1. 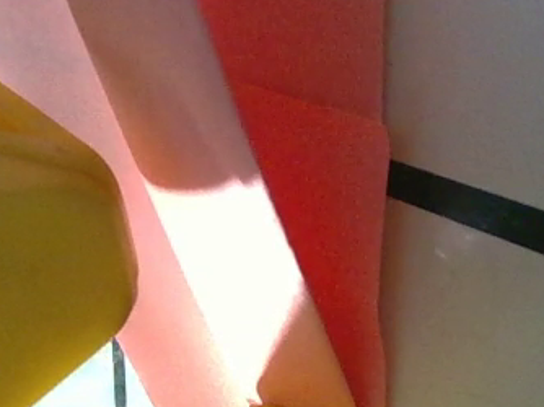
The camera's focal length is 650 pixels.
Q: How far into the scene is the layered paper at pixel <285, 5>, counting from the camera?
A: The camera is 7 centimeters from the layered paper at pixel <285, 5>.
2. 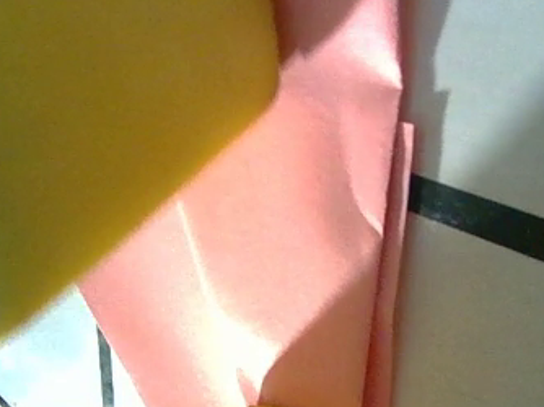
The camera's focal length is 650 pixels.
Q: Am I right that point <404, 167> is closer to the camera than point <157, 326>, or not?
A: yes
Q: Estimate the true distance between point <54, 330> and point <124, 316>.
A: They're about 3 centimeters apart.
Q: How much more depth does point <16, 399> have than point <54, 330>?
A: 3 centimeters farther.
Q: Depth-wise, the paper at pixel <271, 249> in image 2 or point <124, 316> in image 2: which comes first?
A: The paper at pixel <271, 249> in image 2, by the look of it.
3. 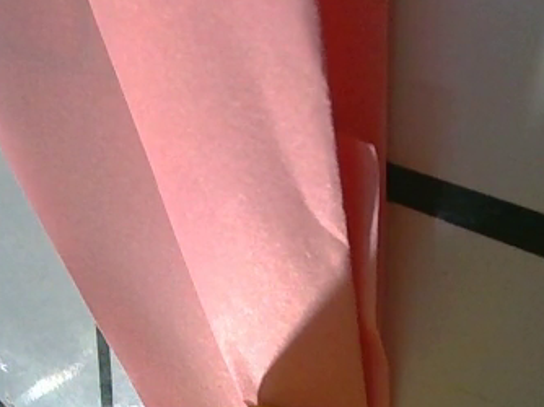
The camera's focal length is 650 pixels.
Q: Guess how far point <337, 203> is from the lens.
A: Depth: 7 centimeters.
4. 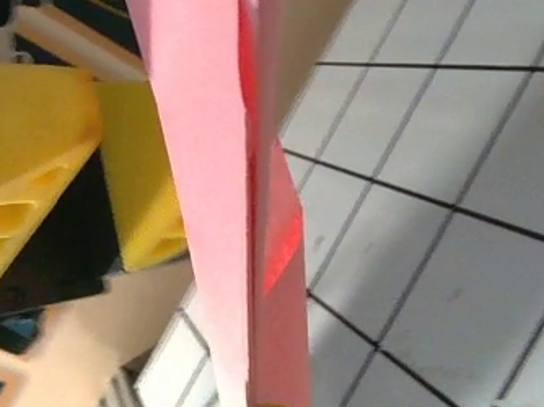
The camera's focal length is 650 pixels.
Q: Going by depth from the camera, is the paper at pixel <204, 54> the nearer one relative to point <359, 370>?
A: yes
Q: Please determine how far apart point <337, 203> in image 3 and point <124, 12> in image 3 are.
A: About 4 centimeters apart.
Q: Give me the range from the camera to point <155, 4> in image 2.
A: It's roughly 5 centimeters from the lens.
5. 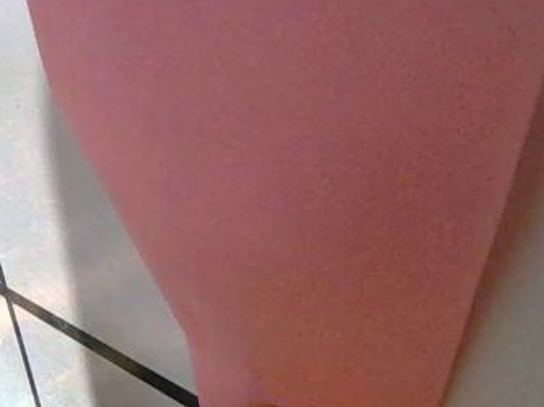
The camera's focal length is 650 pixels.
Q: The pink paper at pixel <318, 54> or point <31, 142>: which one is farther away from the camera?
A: Point <31, 142> is the more distant one.
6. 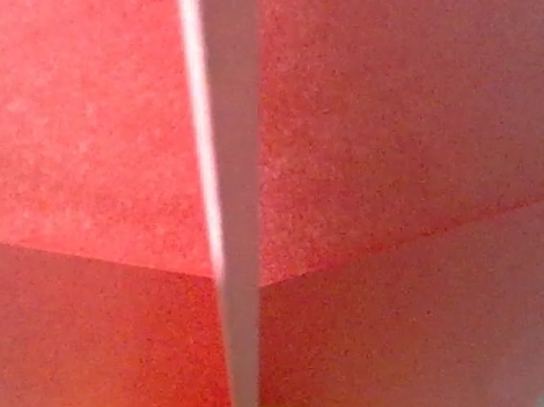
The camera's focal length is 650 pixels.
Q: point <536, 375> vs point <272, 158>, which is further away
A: Point <536, 375> lies farther out.
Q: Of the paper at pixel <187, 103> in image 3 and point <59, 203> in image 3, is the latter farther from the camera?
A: yes
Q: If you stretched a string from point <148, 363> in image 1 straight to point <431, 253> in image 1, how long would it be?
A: ~6 centimeters
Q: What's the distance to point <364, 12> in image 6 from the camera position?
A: 6 centimeters from the camera.
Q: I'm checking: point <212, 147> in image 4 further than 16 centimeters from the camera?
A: no
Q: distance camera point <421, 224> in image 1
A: It's about 7 centimeters away.
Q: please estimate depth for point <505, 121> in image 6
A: Depth: 6 centimeters.
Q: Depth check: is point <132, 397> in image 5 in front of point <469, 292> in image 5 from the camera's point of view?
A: no
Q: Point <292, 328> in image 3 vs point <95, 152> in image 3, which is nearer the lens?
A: Point <292, 328> in image 3 is nearer the lens.
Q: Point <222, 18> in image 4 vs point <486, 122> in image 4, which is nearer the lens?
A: Point <222, 18> in image 4, it seems.
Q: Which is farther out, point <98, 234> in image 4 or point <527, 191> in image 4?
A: Point <527, 191> in image 4 is further away.
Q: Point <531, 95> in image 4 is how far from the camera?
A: 40 centimeters from the camera.
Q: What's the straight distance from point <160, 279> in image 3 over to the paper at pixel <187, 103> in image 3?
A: My estimate is 3 centimeters.
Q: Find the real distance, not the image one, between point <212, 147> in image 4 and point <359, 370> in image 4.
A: 35 centimeters
